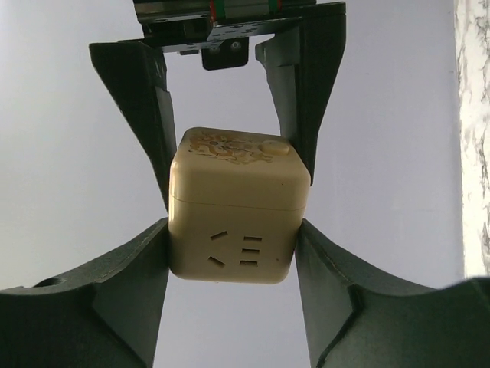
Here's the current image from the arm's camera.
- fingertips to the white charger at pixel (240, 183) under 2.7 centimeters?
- No.
